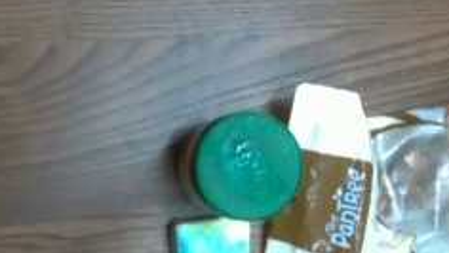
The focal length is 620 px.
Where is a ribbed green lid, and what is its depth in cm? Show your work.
Location: (248, 155)
Endpoints: (193, 166), (301, 166)
Size in pixels = 301 - 193 = 108 px
Physical size: about 6.6 cm
Depth = focal length * physical size / size in pixels = 620 * 6.6 / 108 = 37.9 cm
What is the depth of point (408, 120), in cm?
48.9
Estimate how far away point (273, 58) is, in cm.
46.9
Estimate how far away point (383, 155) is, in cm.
45.8
